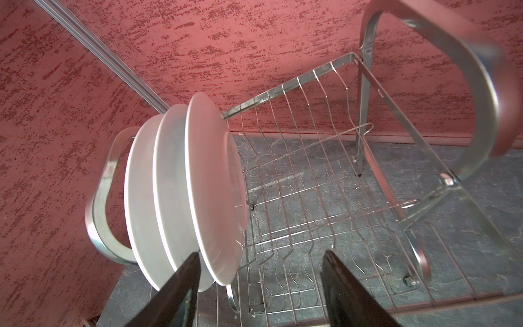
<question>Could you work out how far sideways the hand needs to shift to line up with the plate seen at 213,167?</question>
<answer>It's 3.7 centimetres left.</answer>
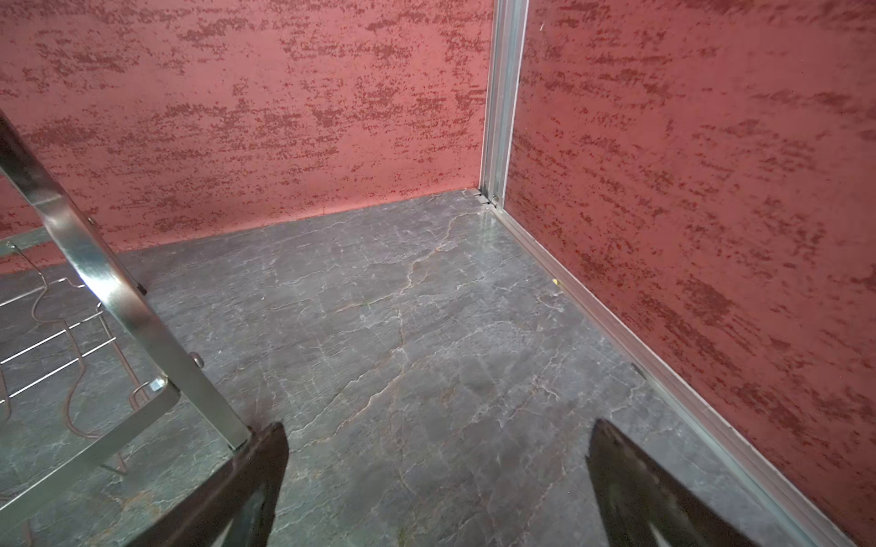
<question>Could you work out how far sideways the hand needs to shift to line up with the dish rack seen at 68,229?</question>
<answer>It's 15.8 centimetres left.</answer>
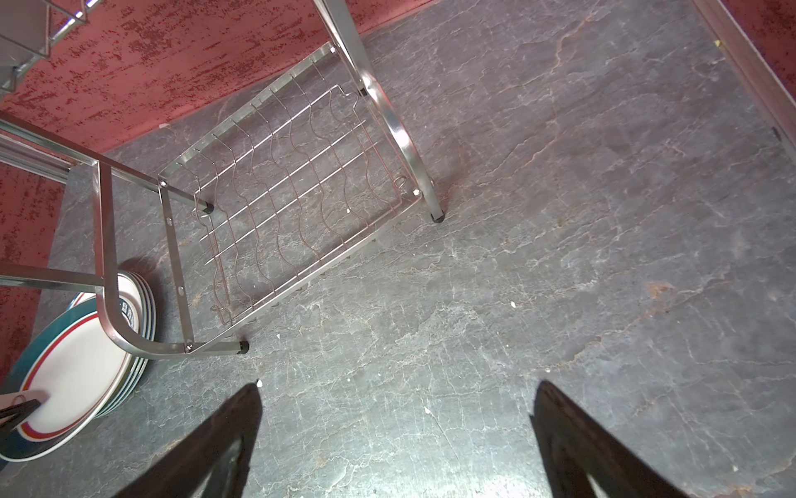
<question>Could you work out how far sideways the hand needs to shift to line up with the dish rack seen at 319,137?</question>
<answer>It's 11.8 centimetres left.</answer>
